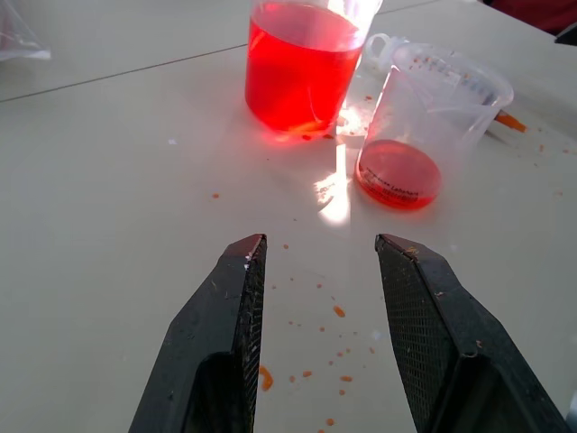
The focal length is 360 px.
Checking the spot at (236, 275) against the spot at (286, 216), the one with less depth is the spot at (236, 275).
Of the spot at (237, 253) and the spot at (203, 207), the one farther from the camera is the spot at (203, 207).
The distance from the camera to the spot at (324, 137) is 30.1 cm.
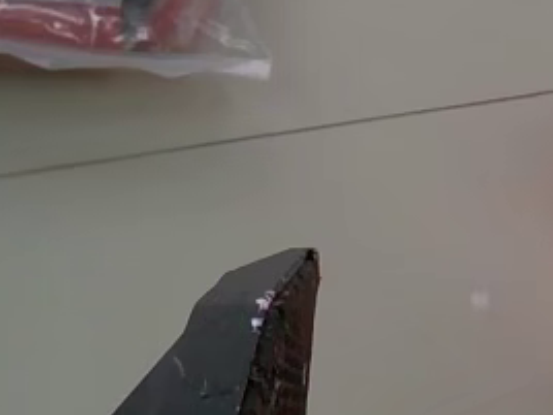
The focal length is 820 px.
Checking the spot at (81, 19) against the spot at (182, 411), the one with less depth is the spot at (182, 411).
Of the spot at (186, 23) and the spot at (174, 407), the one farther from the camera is the spot at (186, 23).
